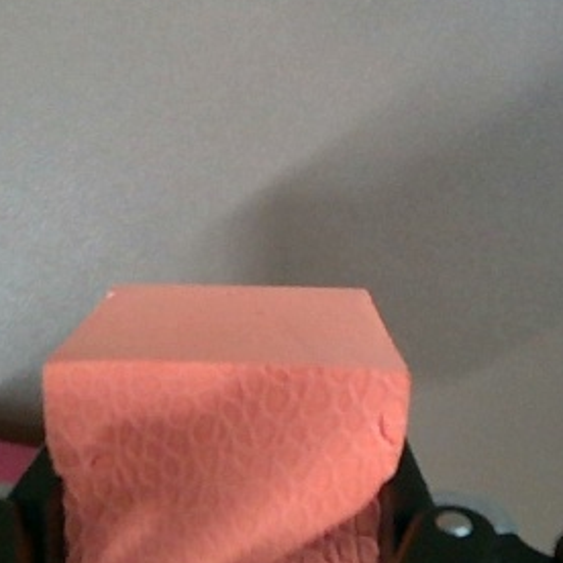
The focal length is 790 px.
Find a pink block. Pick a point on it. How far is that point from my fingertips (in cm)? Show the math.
Where the fingertips would meet: pixel (232, 472), depth ≈ 16.4 cm
Pink block: pixel (227, 421), depth ≈ 12.7 cm
Forward = object depth - fingertip depth = 12.7 - 16.4 = -3.7 cm
Right of the fingertips ≈ 0.2 cm
Down from the fingertips ≈ -2.3 cm
Straight-line distance = √(forward² + right² + down²) = √((-3.7)² + 0.2² + (-2.3)²) = 4.4 cm
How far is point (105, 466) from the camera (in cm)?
12.7
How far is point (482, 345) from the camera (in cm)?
24.1
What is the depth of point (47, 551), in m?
0.12
